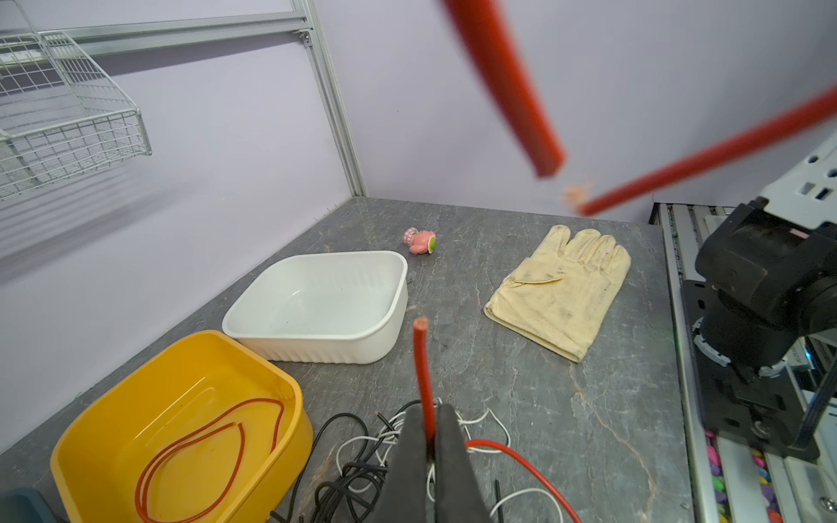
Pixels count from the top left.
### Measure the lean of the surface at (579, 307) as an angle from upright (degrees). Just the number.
90

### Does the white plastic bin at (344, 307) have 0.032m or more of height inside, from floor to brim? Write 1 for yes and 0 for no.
1

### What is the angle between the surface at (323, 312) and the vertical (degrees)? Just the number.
88

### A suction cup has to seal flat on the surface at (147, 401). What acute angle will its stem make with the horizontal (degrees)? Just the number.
11

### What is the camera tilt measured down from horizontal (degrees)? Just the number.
35

